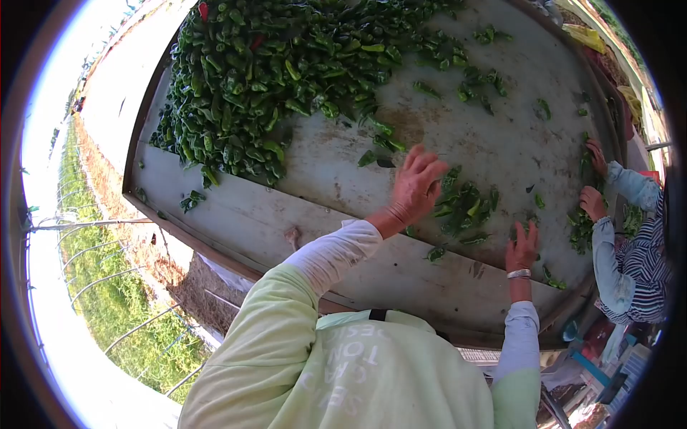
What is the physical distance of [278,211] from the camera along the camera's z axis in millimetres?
485

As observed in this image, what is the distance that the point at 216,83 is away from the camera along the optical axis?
0.364m

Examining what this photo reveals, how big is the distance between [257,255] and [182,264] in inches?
88.12

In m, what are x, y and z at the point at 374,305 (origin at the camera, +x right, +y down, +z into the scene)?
(0.069, 0.216, 0.496)

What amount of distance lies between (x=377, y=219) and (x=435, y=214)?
0.543 ft

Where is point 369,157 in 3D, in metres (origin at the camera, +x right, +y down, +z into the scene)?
(0.050, -0.119, 0.435)

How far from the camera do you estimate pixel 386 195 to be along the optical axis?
464mm

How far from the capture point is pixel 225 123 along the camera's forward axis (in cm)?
41.4

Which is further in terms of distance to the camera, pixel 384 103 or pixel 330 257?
pixel 384 103

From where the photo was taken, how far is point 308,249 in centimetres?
32.9

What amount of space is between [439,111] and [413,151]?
157 mm

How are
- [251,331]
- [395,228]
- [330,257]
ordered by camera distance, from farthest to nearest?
1. [395,228]
2. [330,257]
3. [251,331]

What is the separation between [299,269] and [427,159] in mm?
280

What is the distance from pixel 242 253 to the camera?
0.524 metres

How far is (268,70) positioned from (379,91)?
25.9 cm

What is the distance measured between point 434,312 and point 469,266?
144mm

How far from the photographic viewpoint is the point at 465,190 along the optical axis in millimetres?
421

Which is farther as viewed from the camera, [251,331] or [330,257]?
[330,257]

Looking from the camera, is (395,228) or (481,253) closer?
(395,228)

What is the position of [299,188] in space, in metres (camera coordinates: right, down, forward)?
(-0.106, -0.062, 0.497)

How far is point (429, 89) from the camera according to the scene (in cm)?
41.0

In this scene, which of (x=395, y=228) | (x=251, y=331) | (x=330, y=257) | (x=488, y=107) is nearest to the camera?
(x=251, y=331)

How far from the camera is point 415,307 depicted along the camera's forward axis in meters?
0.479
